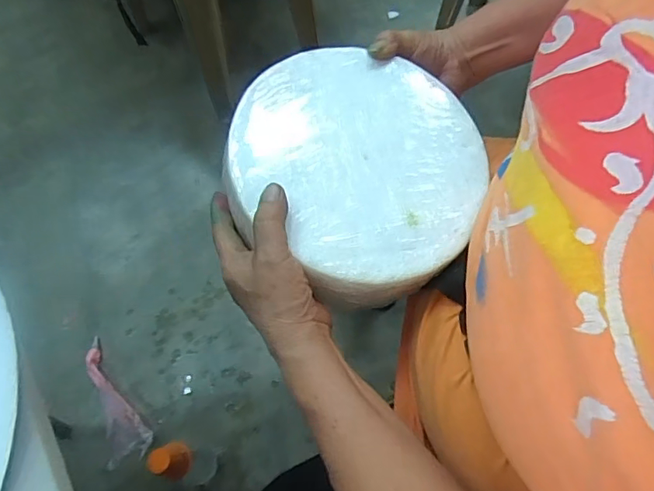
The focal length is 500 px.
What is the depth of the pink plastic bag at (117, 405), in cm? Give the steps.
Edge pixels: (97, 336), (123, 458)
Real size ≈ 22.6 cm
Size in pixels = √((123 - 97)² + (458 - 336)²) = 125 px
Depth = focal length × real size / size in pixels = 500 × 22.6 / 125 = 90.4 cm
